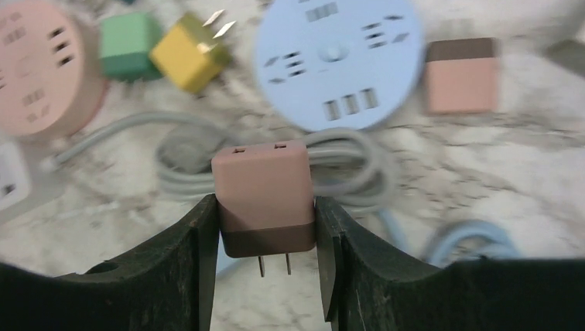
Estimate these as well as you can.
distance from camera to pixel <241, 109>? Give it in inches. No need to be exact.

10in

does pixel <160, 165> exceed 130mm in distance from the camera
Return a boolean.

True

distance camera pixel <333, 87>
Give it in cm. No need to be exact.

21cm

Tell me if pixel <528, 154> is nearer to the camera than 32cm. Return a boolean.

True

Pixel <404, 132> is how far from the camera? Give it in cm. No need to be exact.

23cm

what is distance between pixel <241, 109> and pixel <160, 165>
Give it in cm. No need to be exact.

7cm

